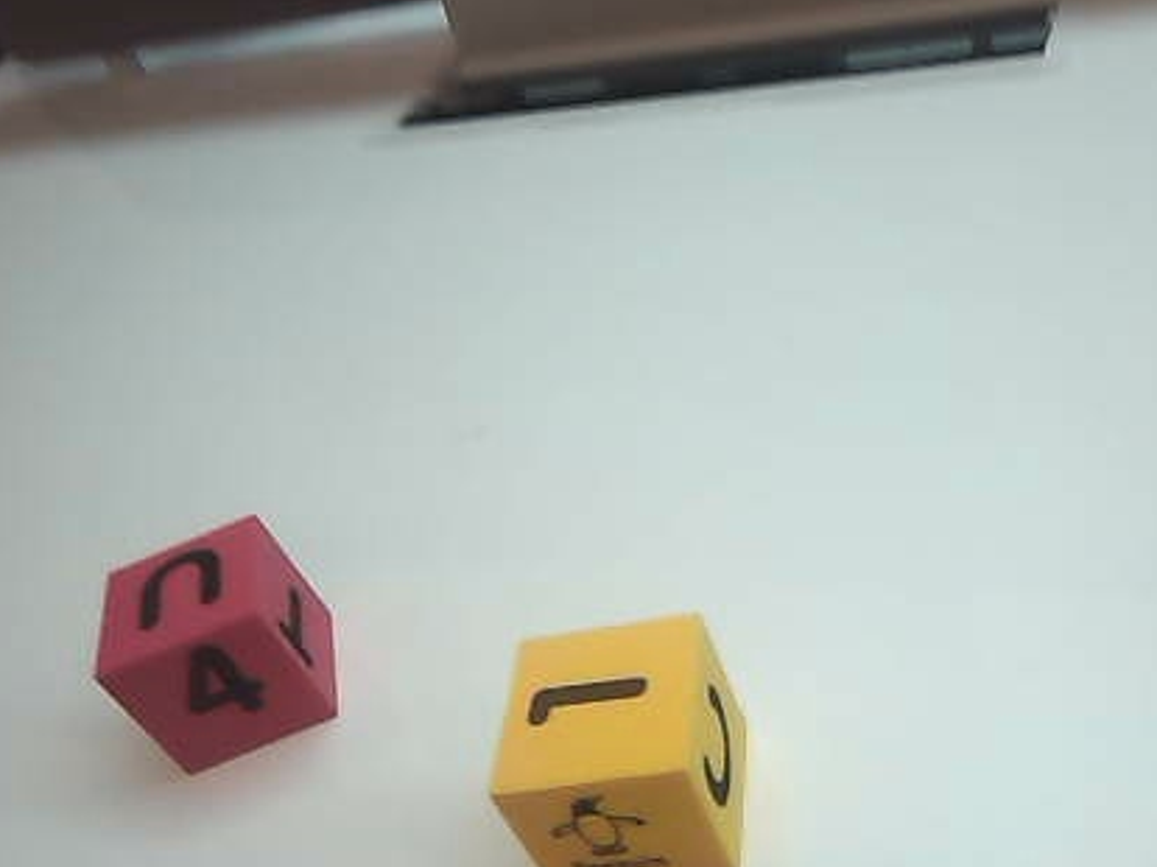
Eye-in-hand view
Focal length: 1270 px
<question>Width of the pink-red block near <219, 641> please. Answer in meters.</question>
<answer>around 0.072 m</answer>
<question>Checking: how far is the yellow block near <621, 756> from my camera right now? Answer in meters.</question>
<answer>around 0.302 m</answer>
<question>What's the depth of the pink-red block near <219, 641> in this frame? Answer in meters.</question>
<answer>around 0.378 m</answer>
<question>How far would I have to move to get from the pink-red block near <219, 641> to the yellow block near <621, 756> in a straight line? Answer in meters.</question>
<answer>around 0.150 m</answer>
